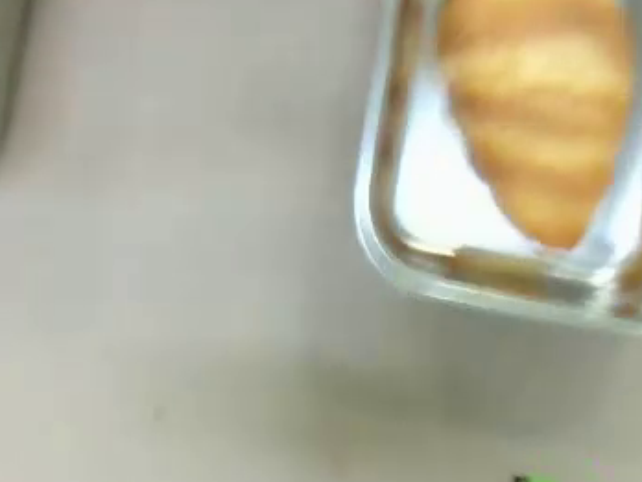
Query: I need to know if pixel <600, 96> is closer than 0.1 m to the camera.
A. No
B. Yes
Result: A
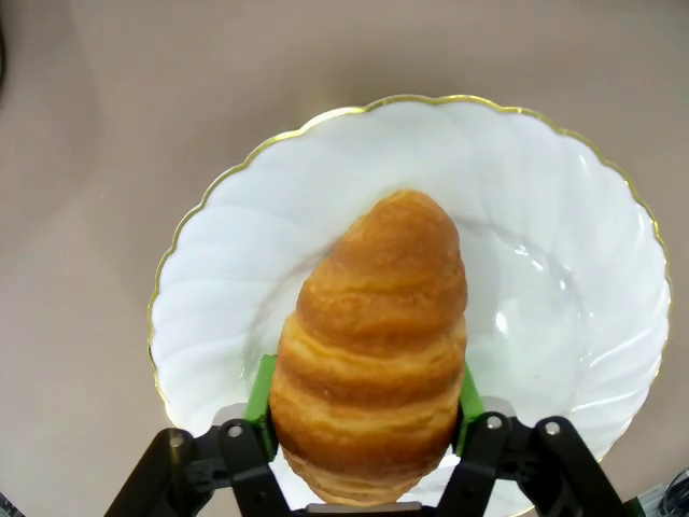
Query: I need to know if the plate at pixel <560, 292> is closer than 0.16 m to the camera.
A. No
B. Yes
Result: B
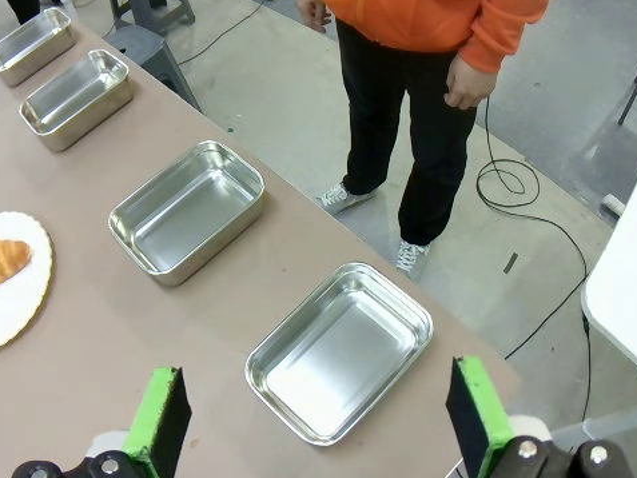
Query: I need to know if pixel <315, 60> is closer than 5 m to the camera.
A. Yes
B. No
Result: A
